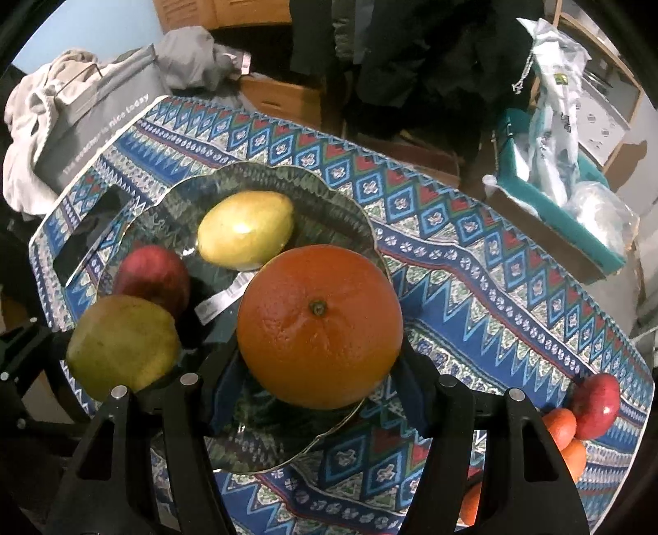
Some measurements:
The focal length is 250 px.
(1) Give me the direct distance from pixel [231, 172] to pixel [269, 168]. In centimeters, please. Just the number.
Solution: 3.8
(2) Determine the additional camera distance of pixel [348, 105] over pixel [231, 172]. In centimeters, please. Just the number.
Solution: 42.0
(3) What depth does the camera see pixel [269, 168] at in centimeters? Just the number.
Solution: 20.6
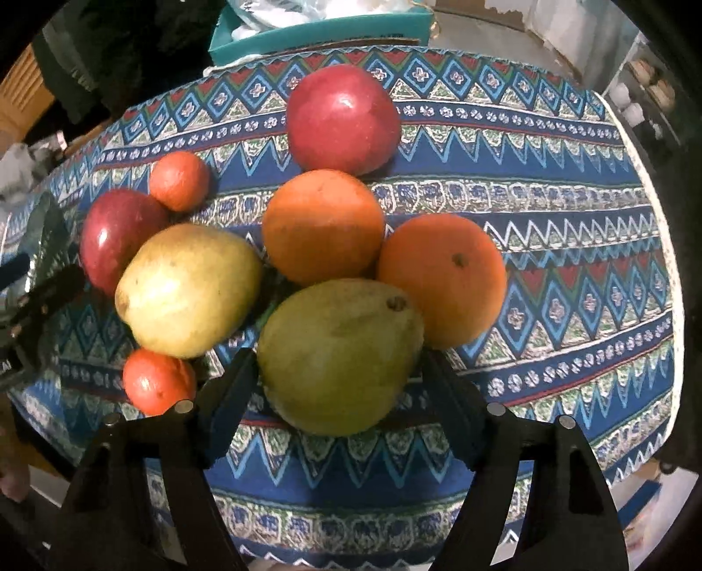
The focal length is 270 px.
(4) Give me the direct distance from pixel [172, 402] to pixel [385, 306]. In centimeters, please. Just the number.
Solution: 11.9
(5) What depth does the camera see pixel [346, 357] at in centimeters? Just the number.
Solution: 8.2
